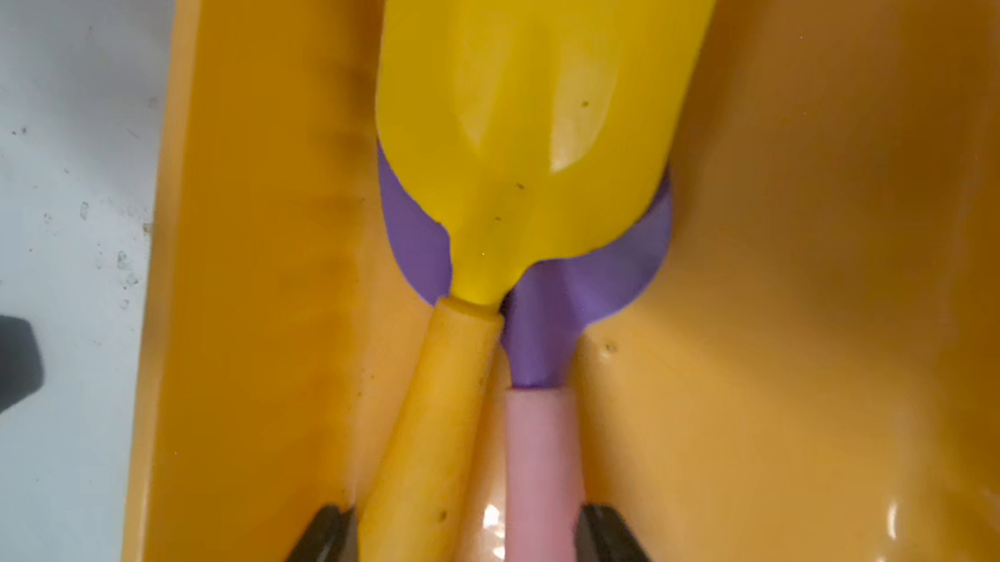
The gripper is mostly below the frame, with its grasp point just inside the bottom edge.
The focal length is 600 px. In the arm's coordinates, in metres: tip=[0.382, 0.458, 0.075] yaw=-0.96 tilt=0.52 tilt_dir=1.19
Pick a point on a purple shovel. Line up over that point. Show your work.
Purple shovel: pixel (569, 293)
Spot straight below the gripper: (508, 433)
Gap right in the image ≈ 0.012 m
Gap up in the image ≈ 0.029 m
Image right, in the arm's axes = (cos(yaw), sin(yaw)) = (cos(-0.96), sin(-0.96)) = (0.574, -0.819)
Image up, in the arm's axes = (-sin(yaw), cos(yaw)) = (0.819, 0.574)
Move = gap right * image right + gap up * image up = 0.012 * (0.574, -0.819) + 0.029 * (0.819, 0.574) = (0.031, 0.007) m
New position = tip + move = (0.382, 0.458) + (0.031, 0.007) = (0.413, 0.465) m
Distance to move = sqrt(0.031^2 + 0.007^2) = 0.032 m
Lined up to begin with (within 0.02 m)? 0.032 >= 0.02, so no
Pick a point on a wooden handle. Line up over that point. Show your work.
Wooden handle: pixel (410, 515)
Spot straight below the gripper: (508, 433)
Gap right in the image ≈ -0.020 m
Gap up in the image ≈ -0.016 m
Image right, in the arm's axes = (cos(yaw), sin(yaw)) = (cos(-0.96), sin(-0.96)) = (0.574, -0.819)
Image up, in the arm's axes = (-sin(yaw), cos(yaw)) = (0.819, 0.574)
Move = gap right * image right + gap up * image up = -0.020 * (0.574, -0.819) + (-0.016) * (0.819, 0.574) = (-0.025, 0.007) m
New position = tip + move = (0.382, 0.458) + (-0.025, 0.007) = (0.357, 0.465) m
Distance to move = sqrt((-0.025)^2 + 0.007^2) = 0.026 m
Lined up to begin with (within 0.02 m)? 0.026 >= 0.02, so no
